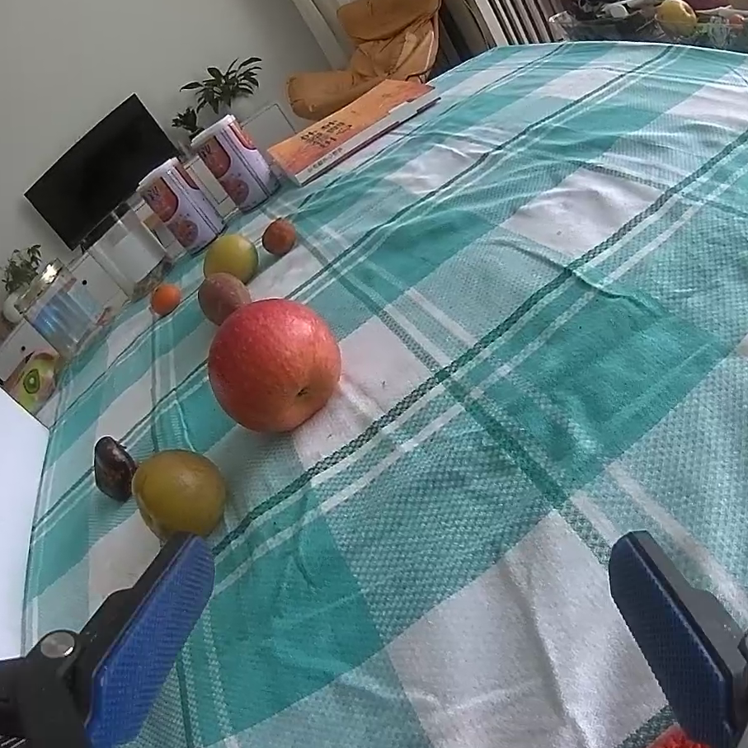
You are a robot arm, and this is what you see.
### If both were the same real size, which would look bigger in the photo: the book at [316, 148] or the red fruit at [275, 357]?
The red fruit.

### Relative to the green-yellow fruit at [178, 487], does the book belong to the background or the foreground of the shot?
The background.

